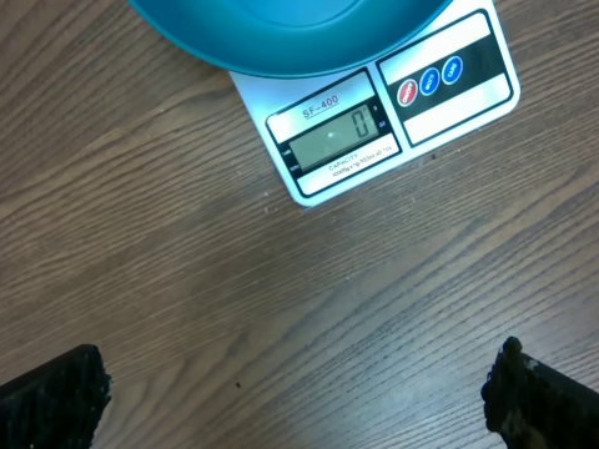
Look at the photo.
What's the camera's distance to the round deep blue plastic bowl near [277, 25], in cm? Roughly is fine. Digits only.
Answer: 23
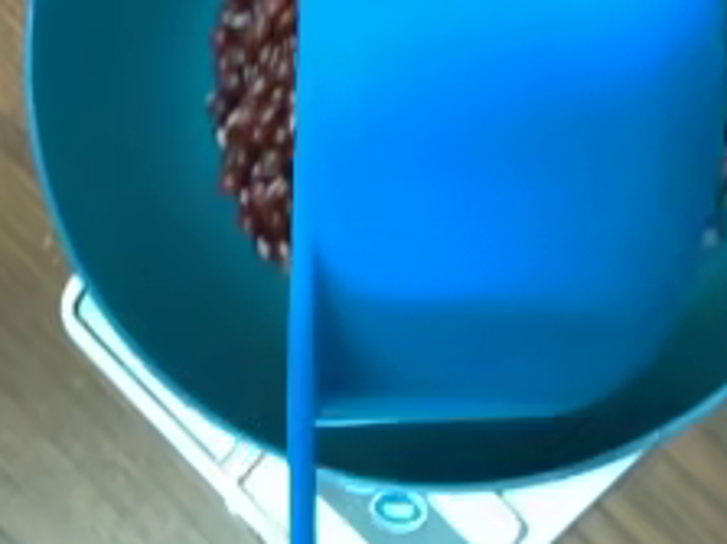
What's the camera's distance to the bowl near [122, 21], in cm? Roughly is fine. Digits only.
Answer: 24
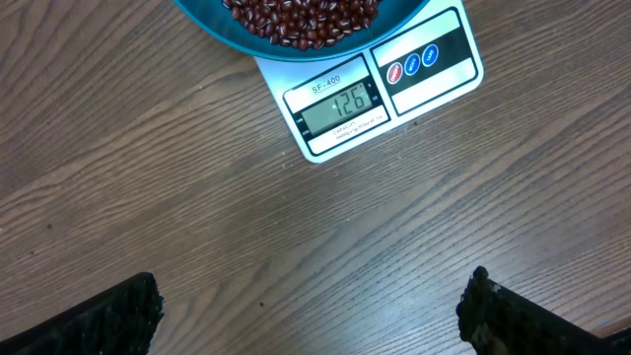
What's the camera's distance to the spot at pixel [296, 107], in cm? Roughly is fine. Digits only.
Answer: 25
